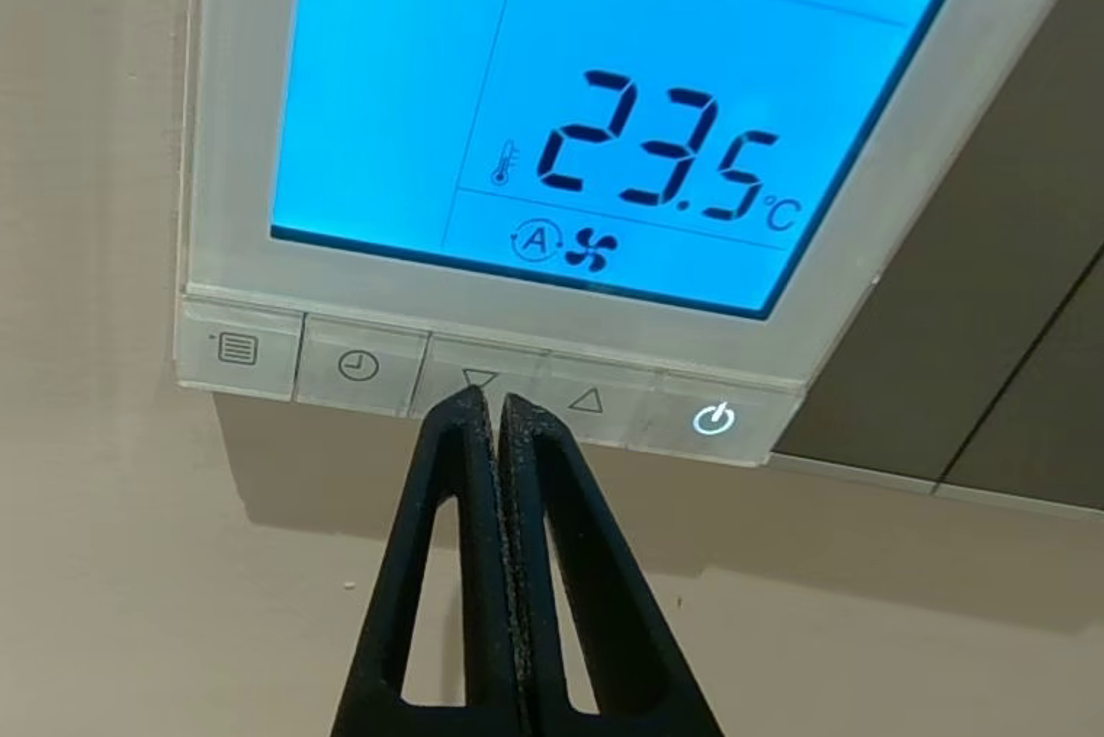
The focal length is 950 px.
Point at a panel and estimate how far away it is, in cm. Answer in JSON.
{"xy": [240, 92], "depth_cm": 10.1}
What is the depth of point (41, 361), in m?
0.15
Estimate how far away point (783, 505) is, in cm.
16.9
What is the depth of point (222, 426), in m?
0.15
